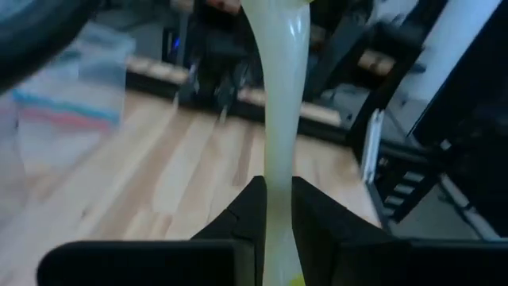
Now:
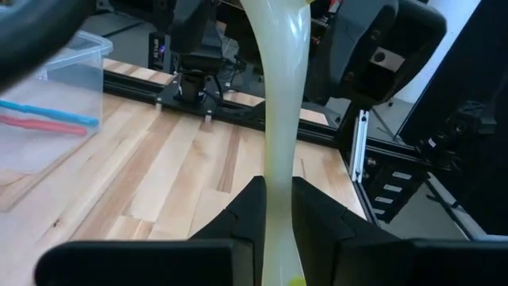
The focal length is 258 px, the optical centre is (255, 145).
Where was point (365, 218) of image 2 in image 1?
[372, 217]
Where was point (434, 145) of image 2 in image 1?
[448, 147]
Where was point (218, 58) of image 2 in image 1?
[235, 55]
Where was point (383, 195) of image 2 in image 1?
[395, 194]
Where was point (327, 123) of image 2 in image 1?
[340, 122]
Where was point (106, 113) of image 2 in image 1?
[128, 109]
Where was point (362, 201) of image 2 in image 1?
[371, 200]
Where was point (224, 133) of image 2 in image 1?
[239, 130]
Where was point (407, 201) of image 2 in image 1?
[418, 201]
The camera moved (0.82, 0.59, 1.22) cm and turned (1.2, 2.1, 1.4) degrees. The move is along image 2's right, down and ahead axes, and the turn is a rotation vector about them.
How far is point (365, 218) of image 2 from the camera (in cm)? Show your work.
Same point in image 1: (372, 217)
Lens distortion: small
Corrected for the turn = (372, 217) rotated by (-1.2, -2.1, -1.4) degrees = (363, 219)
Shift in x = 363 - 365 = -2 px, too small to triangulate
Depth: about 42.3 cm
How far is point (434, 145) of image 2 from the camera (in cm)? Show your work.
Same point in image 1: (448, 147)
Lens distortion: small
Corrected for the turn = (448, 147) rotated by (-1.2, -2.1, -1.4) degrees = (434, 148)
Shift in y = 148 - 145 = 3 px, too small to triangulate
Depth: about 59.5 cm
